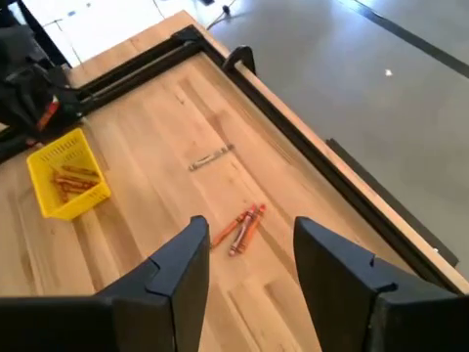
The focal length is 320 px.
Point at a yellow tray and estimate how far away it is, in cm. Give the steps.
Pixel: (67, 151)
Edge pixels: (35, 192), (96, 162)
Apparent size = √((96 − 35)² + (192 − 162)²) = 68 px
Actual size ≈ 12.1 cm
Distance from the camera = focal length × actual size ÷ apparent size = 320 × 12.1 ÷ 68 = 56.9 cm
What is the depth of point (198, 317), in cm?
8.2
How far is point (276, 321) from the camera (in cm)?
43.2
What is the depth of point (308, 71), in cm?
185.5
